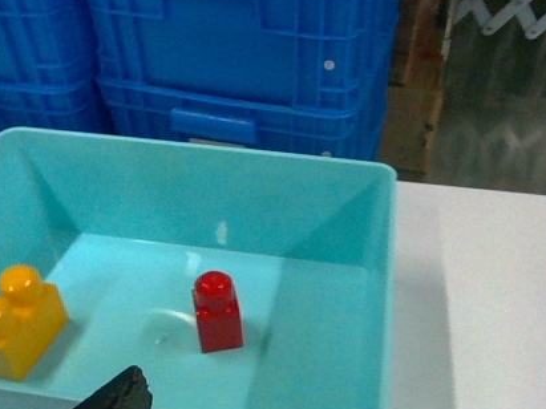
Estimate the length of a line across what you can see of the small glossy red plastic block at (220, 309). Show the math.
True span ≈ 2.9 cm
Opposite edges: (196, 314), (238, 307)
Span in pixels = √((238 − 196)² + (314 − 307)²) = 43 px
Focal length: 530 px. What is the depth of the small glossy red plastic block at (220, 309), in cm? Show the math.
Distance from the camera = focal length × true span ÷ span in pixels = 530 × 2.9 ÷ 43 = 35.7 cm
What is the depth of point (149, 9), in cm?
56.2
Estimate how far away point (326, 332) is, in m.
0.409
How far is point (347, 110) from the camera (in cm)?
59.0
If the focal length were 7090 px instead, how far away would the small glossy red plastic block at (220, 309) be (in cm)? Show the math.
Distance from the camera = focal length × true span ÷ span in pixels = 7090 × 2.9 ÷ 43 = 478.2 cm
